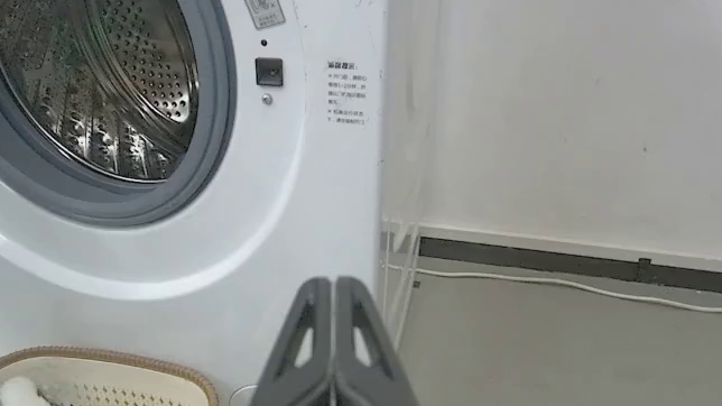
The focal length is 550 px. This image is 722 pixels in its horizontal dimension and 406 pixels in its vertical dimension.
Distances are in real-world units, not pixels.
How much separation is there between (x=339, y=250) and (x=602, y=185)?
0.645 m

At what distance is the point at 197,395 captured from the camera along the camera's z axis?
1.921 ft

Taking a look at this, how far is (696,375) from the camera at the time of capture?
823mm

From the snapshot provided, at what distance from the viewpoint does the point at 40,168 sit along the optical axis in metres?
0.579

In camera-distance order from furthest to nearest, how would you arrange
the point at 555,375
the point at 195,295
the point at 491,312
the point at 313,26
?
1. the point at 491,312
2. the point at 555,375
3. the point at 195,295
4. the point at 313,26

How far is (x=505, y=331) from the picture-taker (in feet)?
2.989

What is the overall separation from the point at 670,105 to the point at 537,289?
0.363m

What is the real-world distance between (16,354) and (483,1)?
0.812 m

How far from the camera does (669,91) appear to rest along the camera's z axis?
2.903ft

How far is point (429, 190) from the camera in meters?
1.041

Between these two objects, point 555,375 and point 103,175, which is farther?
point 555,375

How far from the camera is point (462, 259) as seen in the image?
1.083m

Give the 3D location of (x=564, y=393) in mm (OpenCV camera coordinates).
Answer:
(291, 272, 789)

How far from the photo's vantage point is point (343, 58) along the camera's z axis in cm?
41.5

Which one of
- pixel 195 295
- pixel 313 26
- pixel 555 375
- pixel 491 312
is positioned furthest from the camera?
pixel 491 312

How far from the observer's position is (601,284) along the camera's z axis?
101.8cm

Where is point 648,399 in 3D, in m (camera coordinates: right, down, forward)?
(0.403, 0.276, 0.776)

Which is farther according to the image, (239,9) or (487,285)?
(487,285)

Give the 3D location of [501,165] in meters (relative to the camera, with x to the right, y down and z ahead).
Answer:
(0.241, -0.064, 0.990)

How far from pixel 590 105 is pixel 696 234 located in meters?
0.296

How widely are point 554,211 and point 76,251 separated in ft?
2.549

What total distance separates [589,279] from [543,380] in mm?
290

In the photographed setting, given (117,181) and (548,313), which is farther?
(548,313)
